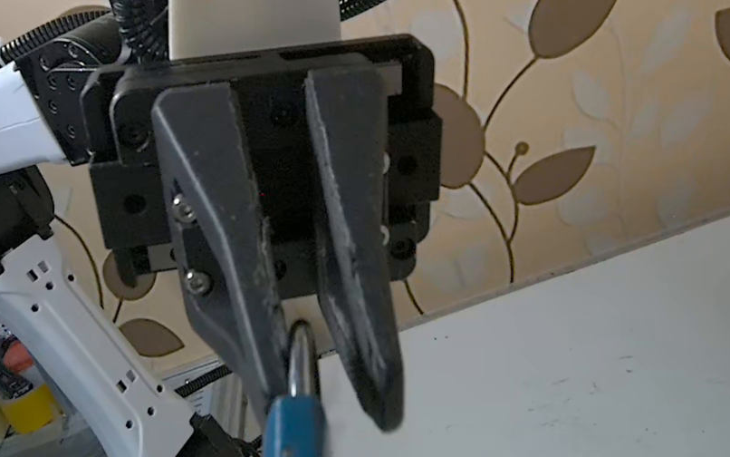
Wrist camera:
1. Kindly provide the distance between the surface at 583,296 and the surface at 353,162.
64.9 cm
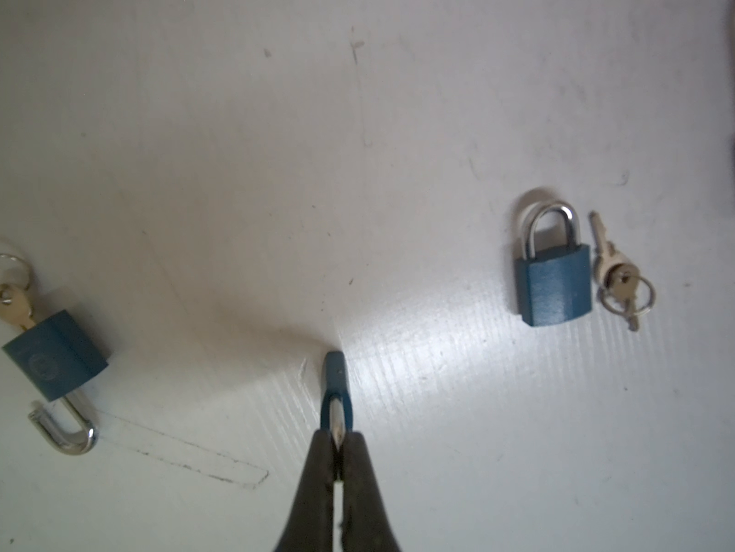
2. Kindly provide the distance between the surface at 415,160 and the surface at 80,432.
16.7 cm
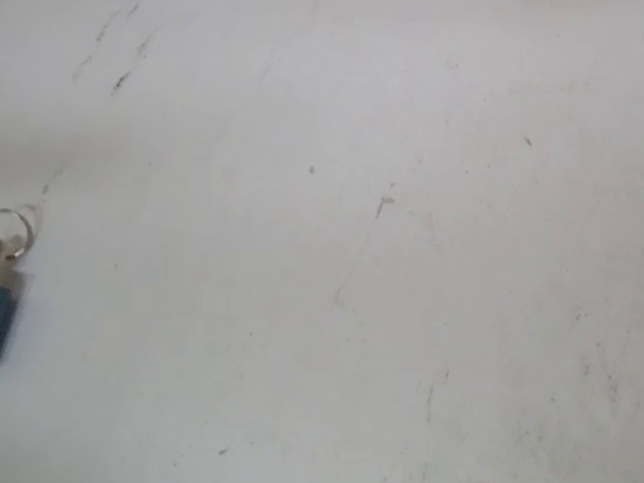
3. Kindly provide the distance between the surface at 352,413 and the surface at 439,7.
11.4 cm
